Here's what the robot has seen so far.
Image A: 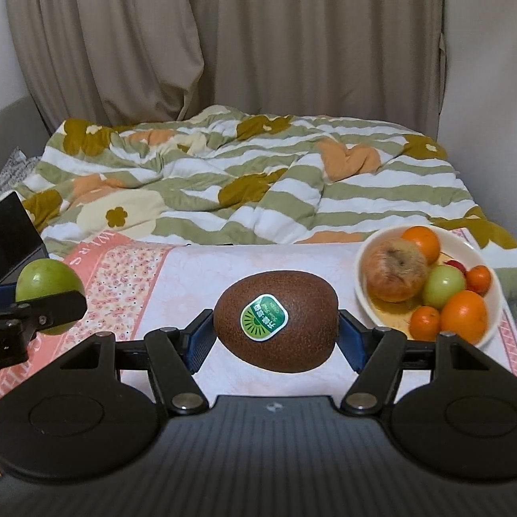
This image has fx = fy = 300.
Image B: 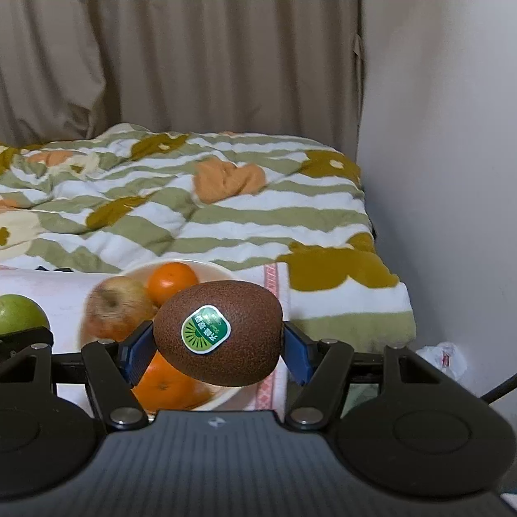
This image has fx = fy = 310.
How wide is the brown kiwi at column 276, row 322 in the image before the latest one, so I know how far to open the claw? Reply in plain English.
To grasp the brown kiwi at column 276, row 322 in the image before the latest one, the gripper must open about 0.053 m.

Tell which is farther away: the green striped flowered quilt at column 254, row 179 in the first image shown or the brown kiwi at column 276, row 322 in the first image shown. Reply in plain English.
Comparing the green striped flowered quilt at column 254, row 179 in the first image shown with the brown kiwi at column 276, row 322 in the first image shown, the object at greater depth is the green striped flowered quilt.

